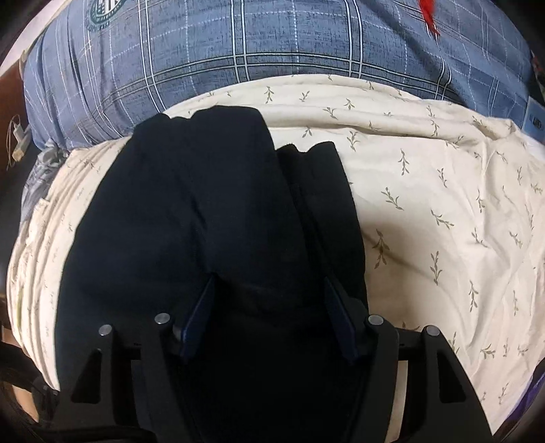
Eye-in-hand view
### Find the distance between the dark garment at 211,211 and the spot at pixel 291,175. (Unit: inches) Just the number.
2.5

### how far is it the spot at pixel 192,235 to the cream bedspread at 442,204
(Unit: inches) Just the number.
8.1

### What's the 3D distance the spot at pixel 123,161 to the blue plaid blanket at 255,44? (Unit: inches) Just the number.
8.8

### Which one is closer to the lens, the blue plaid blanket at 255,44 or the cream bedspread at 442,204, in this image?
cream bedspread

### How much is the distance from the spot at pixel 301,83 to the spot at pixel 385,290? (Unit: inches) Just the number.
9.8

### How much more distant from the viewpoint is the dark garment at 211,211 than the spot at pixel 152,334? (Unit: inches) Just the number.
2.7

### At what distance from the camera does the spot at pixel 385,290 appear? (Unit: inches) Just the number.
4.6

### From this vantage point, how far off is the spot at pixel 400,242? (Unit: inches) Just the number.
5.1

